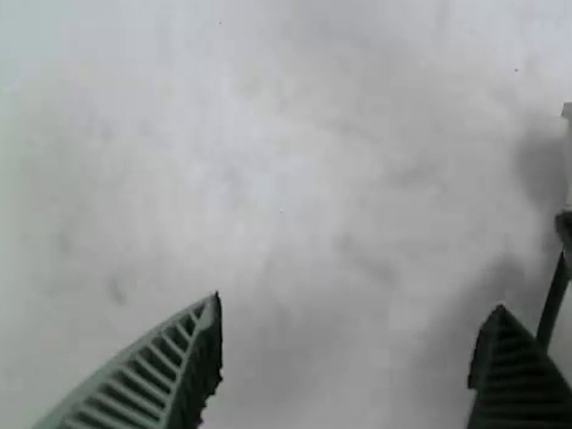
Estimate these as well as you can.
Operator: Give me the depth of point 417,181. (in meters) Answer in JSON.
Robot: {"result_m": 0.171}
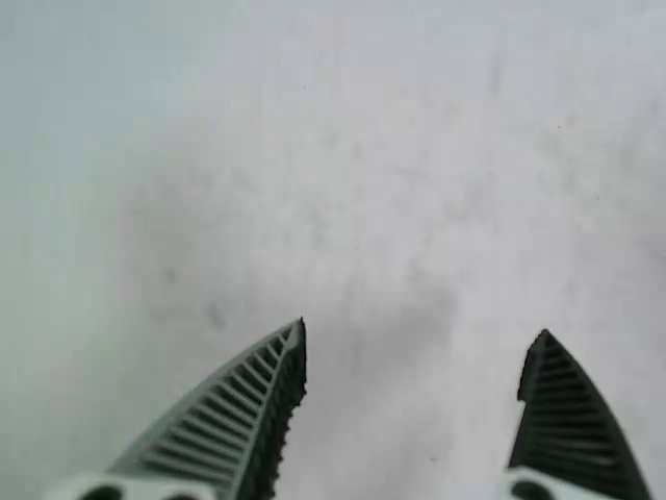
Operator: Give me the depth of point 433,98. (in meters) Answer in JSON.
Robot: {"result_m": 0.186}
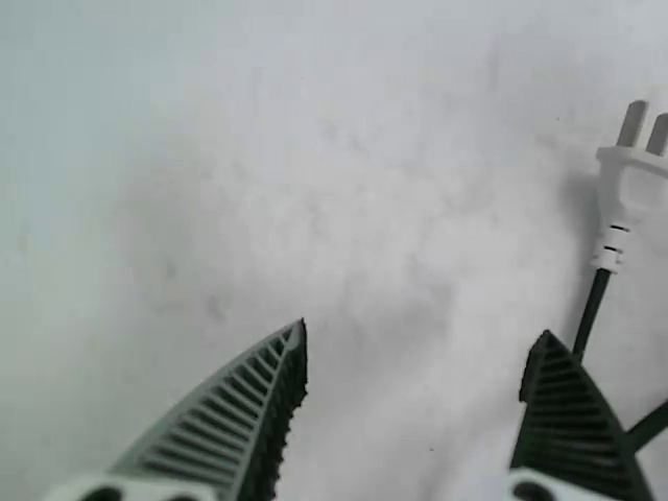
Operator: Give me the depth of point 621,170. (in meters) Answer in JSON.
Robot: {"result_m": 0.160}
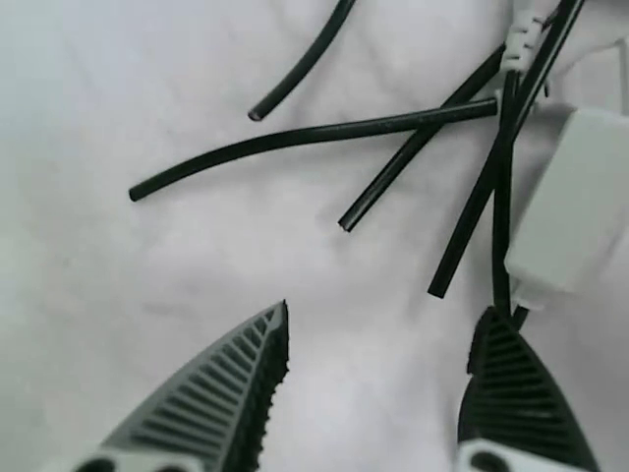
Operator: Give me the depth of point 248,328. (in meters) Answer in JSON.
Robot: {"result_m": 0.110}
